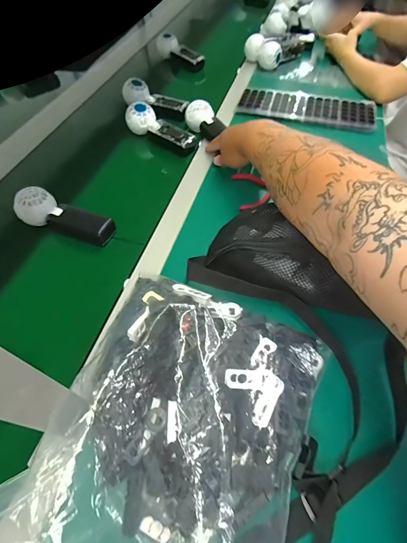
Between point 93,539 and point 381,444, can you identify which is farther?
point 381,444

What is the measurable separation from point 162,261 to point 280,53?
0.761 metres

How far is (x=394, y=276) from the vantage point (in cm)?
21.6

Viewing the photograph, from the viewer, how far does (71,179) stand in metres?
1.100

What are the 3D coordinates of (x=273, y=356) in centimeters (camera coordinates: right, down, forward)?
(8.1, 9.9, 34.1)

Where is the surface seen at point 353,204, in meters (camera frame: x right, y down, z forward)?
(0.134, -0.060, 0.263)

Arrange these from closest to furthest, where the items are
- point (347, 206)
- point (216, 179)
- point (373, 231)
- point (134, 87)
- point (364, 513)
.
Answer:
point (373, 231), point (347, 206), point (364, 513), point (216, 179), point (134, 87)

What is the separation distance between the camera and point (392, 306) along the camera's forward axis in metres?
0.217

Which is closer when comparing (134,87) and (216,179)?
(216,179)

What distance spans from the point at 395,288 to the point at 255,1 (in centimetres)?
153.8

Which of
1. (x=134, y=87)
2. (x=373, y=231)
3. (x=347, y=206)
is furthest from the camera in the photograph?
(x=134, y=87)

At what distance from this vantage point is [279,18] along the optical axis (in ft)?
2.926

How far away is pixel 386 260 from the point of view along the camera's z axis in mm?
223

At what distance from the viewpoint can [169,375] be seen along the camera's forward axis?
12.84 inches

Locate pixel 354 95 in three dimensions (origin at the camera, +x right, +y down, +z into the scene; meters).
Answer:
(0.401, -0.466, 0.781)

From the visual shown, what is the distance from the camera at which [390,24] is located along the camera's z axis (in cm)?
96.4

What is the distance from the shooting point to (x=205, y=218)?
0.514 meters

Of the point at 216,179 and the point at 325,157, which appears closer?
the point at 325,157

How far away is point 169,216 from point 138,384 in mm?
298

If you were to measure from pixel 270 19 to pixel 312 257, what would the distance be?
3.058ft

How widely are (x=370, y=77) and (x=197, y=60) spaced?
1.582 ft

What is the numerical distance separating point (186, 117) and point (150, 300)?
472 mm

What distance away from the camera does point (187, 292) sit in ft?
1.288
